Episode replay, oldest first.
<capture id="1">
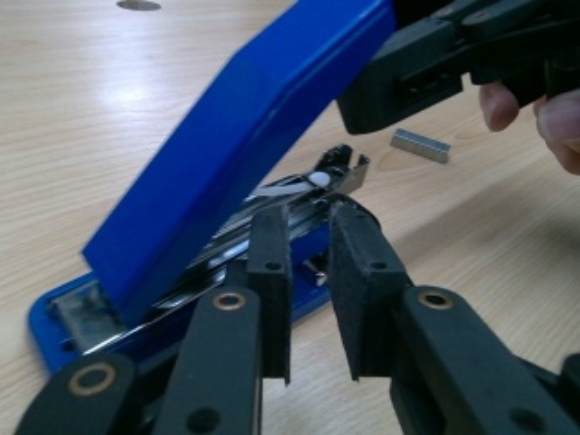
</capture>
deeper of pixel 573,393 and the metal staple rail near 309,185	The metal staple rail near 309,185
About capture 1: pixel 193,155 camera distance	9.8 cm
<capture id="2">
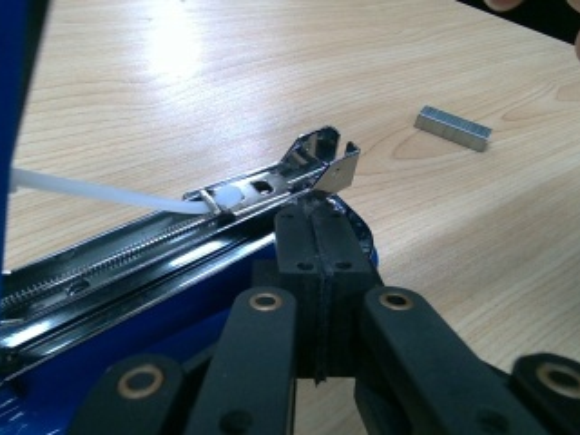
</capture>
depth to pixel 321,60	26.4 cm
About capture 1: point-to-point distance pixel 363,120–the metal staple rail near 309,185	2.9 cm
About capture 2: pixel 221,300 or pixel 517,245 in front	Pixel 221,300
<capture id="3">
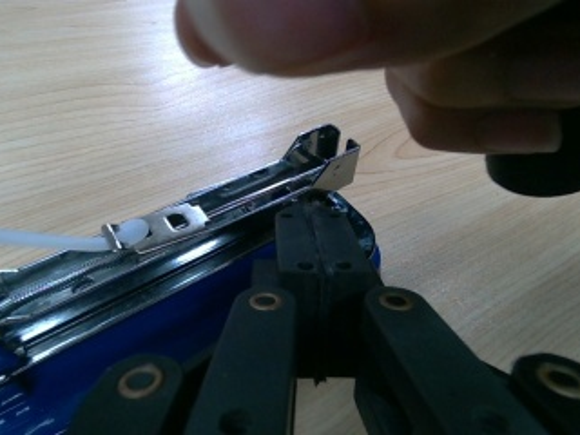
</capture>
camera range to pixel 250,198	9.6 cm
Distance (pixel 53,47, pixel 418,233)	24.8 cm
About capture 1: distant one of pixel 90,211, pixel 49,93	Pixel 49,93
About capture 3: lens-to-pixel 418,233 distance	15.4 cm
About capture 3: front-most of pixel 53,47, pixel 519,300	Pixel 519,300
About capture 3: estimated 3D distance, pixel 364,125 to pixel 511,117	13.8 cm
